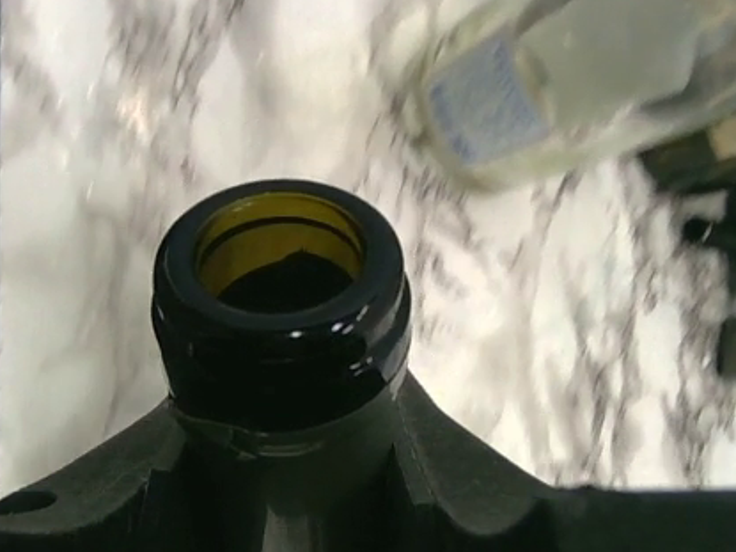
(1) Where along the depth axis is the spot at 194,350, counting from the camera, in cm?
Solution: It's roughly 8.9 centimeters from the lens.
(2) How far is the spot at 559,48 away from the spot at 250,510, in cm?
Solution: Close to 21.1 centimeters.
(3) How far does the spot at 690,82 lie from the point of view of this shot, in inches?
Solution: Maybe 9.7 inches.
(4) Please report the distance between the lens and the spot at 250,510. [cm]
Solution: Roughly 10.3 centimeters.
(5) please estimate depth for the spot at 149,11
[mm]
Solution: Its depth is about 302 millimeters.
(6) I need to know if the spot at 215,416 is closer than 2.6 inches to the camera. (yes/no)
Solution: no
